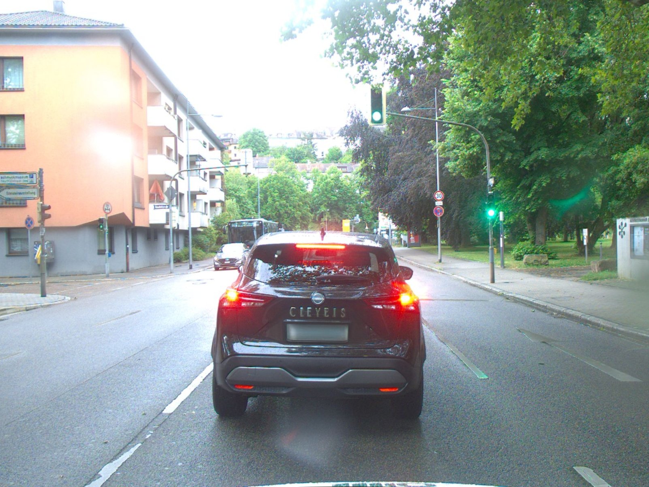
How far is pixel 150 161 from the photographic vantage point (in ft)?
129

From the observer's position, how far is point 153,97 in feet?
143

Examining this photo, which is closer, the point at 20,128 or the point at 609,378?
the point at 609,378

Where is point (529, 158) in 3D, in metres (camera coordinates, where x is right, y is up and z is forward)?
(10.20, 4.03, 32.14)

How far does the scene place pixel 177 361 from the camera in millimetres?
8619

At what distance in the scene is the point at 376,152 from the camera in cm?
6329

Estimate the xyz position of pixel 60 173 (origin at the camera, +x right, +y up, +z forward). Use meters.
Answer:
(-13.33, 3.37, 33.68)

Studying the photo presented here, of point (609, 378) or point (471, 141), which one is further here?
point (471, 141)

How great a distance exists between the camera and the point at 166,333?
11343 millimetres

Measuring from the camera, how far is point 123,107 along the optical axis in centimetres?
3386

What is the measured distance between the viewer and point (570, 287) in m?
19.3

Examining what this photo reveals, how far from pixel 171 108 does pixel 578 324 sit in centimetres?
3926

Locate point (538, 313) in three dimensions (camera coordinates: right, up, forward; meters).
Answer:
(4.74, -1.47, 14.31)

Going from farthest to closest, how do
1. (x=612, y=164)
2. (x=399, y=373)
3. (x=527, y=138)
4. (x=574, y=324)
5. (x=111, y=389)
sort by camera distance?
1. (x=527, y=138)
2. (x=612, y=164)
3. (x=574, y=324)
4. (x=111, y=389)
5. (x=399, y=373)

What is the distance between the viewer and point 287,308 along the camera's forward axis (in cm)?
514

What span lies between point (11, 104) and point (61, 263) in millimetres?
7982

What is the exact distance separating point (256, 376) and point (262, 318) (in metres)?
0.43

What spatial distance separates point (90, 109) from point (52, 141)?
2414 millimetres

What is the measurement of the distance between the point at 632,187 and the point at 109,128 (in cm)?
2590

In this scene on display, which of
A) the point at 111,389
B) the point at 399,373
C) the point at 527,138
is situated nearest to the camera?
the point at 399,373

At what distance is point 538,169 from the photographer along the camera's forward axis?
1314 inches

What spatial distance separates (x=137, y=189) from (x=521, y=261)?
21.8 m

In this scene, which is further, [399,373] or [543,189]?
[543,189]
